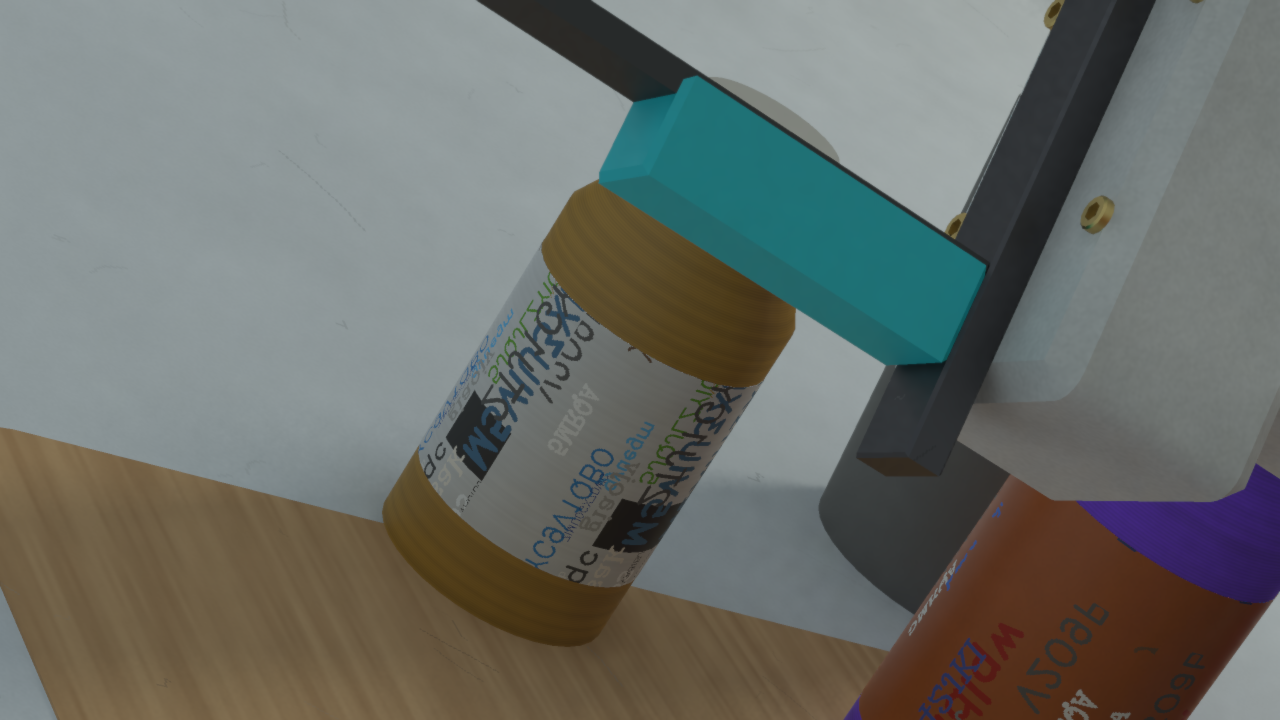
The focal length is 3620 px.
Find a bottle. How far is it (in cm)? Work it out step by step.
Pixel: (587, 416)
Endpoints: (472, 356), (688, 496)
Size in pixels = √((688 - 472)² + (496 - 356)²) = 257 px
True size ≈ 4.9 cm
Depth = focal length · true size / size in pixels = 3620 · 4.9 / 257 = 69.0 cm
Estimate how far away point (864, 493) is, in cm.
81.4
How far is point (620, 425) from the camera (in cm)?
67.6
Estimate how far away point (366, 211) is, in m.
0.841
